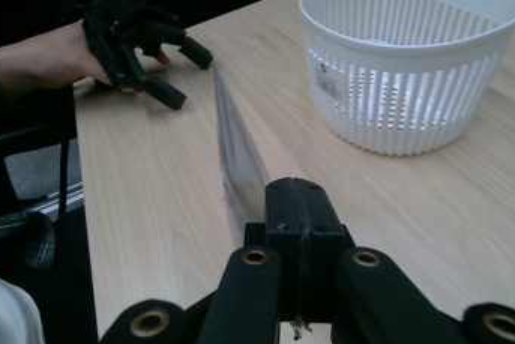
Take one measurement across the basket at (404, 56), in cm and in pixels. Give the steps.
True size ≈ 13.0 cm
Edge pixels: (310, 77), (491, 77)
Apparent size = 491 - 310 = 181 px
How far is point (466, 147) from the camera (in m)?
0.268
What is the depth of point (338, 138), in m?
0.298
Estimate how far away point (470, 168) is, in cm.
25.3
